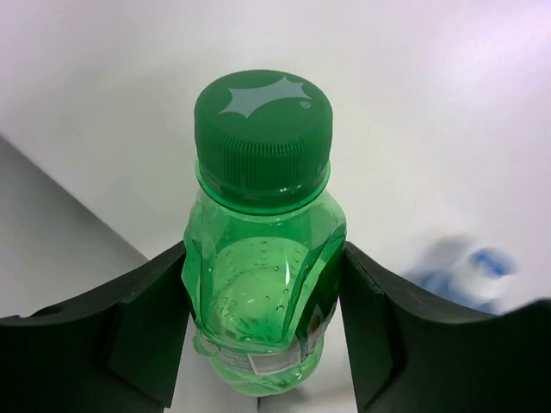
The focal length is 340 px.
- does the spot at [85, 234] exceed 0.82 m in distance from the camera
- no
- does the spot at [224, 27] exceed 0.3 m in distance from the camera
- no
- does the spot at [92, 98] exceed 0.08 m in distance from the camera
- yes
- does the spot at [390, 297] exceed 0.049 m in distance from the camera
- yes
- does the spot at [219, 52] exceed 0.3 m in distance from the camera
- no
